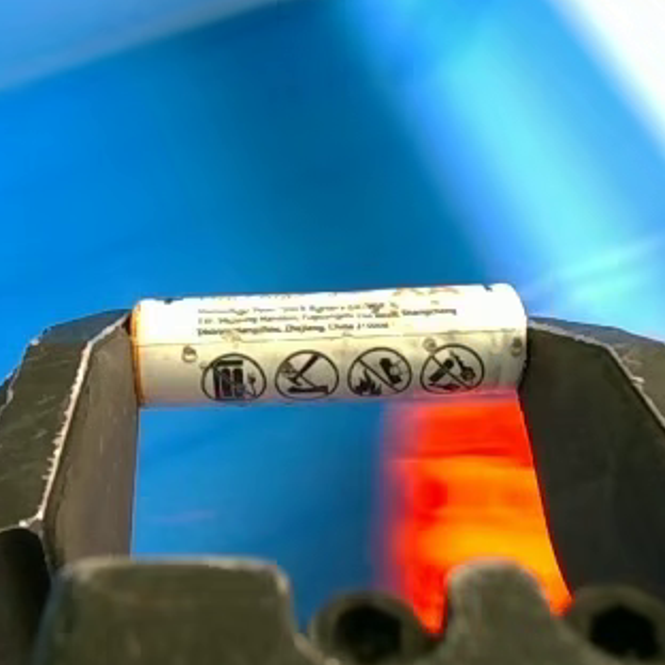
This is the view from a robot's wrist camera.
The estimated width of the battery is 1.3cm.
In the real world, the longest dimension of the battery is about 4.6cm.
